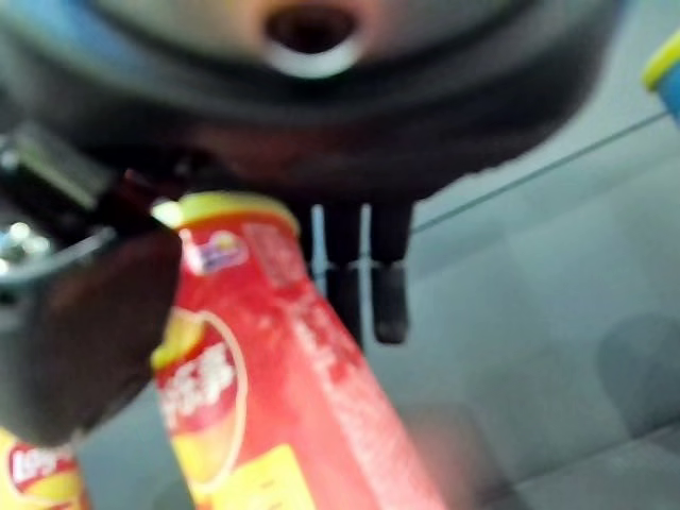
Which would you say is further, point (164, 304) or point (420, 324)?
point (420, 324)

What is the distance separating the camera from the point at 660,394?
218 mm

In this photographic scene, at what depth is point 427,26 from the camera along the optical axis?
44 millimetres

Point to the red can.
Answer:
(267,392)

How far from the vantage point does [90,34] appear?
1.53 inches

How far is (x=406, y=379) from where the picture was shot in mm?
252

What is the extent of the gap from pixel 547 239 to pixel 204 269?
0.861 feet

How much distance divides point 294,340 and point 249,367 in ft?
0.04

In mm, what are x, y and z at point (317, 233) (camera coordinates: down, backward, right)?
(-17, -163, -11)

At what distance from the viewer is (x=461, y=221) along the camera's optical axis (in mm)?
265

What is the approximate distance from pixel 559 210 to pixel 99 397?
0.30 metres

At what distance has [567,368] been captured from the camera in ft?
0.77

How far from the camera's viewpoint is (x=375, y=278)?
125 millimetres

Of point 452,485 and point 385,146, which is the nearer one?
point 385,146

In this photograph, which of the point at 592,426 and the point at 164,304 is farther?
the point at 592,426

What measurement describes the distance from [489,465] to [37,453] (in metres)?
0.27

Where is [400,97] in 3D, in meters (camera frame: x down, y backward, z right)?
(-0.026, -0.050, 0.009)

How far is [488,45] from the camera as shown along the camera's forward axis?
0.151 ft
